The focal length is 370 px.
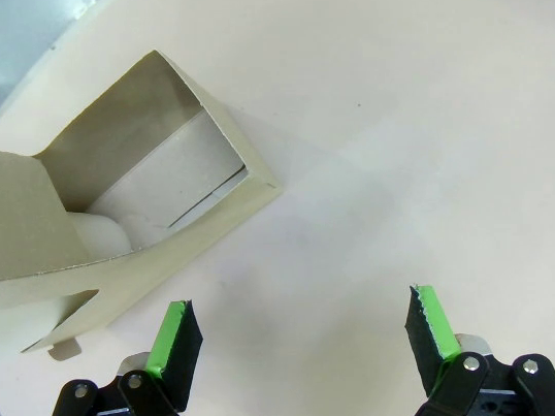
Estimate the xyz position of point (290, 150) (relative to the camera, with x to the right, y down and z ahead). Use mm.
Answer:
(8, -39, 247)

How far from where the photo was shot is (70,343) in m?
0.218

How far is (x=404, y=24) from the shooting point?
241 millimetres

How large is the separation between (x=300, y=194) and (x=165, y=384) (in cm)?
16.7

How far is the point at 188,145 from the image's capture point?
261mm

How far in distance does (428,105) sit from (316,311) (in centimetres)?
15.7

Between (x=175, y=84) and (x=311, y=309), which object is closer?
(x=175, y=84)

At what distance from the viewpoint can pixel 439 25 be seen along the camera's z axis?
0.774 ft

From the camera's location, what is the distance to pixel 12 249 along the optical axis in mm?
109

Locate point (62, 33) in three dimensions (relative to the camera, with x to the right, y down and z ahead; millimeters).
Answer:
(-214, -170, 299)

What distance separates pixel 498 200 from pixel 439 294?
75mm

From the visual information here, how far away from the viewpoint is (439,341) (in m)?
0.098

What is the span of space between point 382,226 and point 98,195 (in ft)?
0.681

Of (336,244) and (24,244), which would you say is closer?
(24,244)

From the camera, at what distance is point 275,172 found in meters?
0.248

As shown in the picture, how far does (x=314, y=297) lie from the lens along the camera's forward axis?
0.775 ft

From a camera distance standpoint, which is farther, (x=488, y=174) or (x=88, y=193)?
(x=88, y=193)
